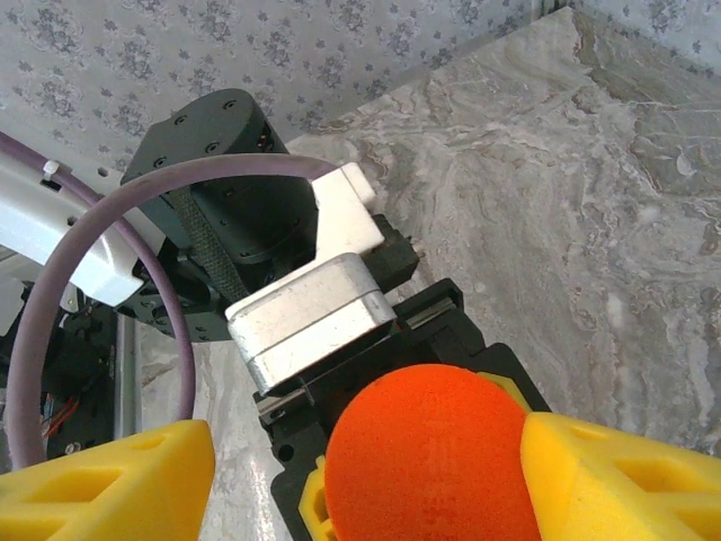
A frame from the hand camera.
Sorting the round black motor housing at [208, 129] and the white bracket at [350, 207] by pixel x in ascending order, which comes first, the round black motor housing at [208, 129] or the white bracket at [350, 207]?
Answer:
the round black motor housing
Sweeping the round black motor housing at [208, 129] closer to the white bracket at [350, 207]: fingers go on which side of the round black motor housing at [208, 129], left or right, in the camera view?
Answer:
left
